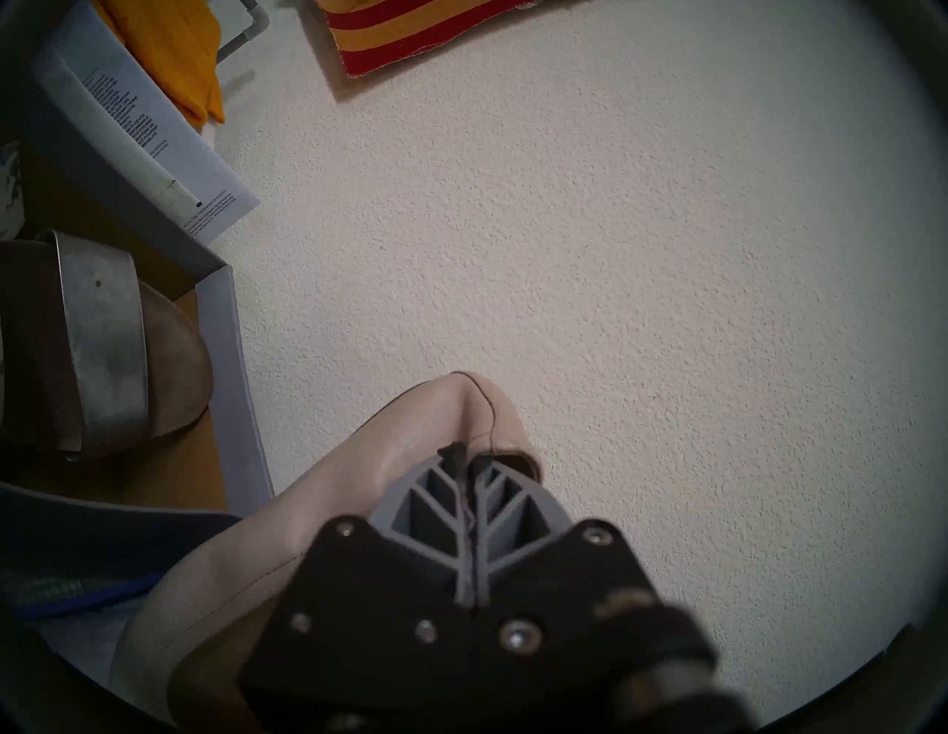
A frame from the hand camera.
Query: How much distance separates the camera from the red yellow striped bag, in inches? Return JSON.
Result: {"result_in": 12.9}
